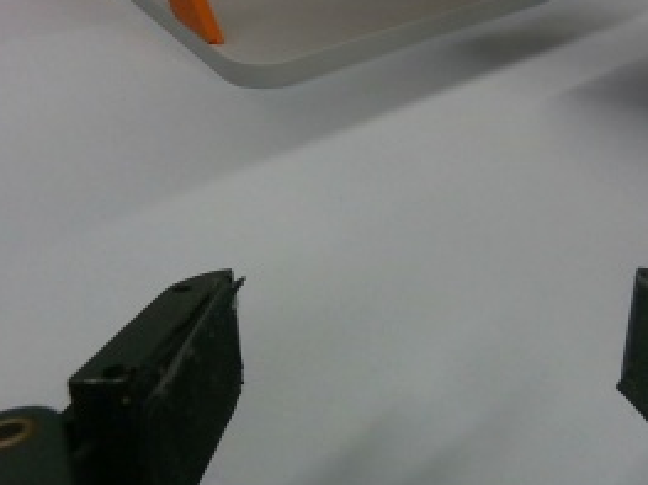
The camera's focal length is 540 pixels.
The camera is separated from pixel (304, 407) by 14.3 cm.
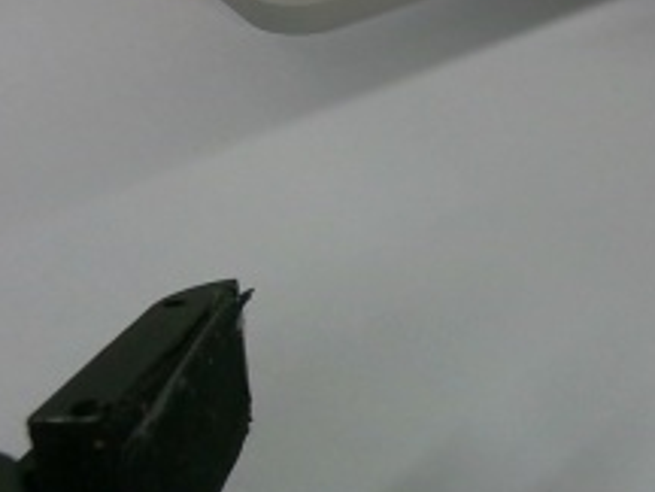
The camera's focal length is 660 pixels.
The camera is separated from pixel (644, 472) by 13.0 cm.
